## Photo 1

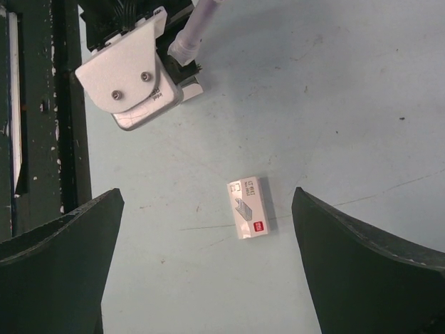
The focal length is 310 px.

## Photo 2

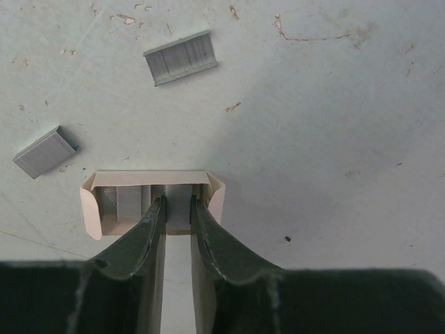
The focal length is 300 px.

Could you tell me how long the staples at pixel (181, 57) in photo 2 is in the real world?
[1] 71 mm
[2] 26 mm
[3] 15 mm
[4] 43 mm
[2]

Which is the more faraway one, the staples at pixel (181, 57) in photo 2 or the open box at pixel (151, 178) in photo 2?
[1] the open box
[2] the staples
[1]

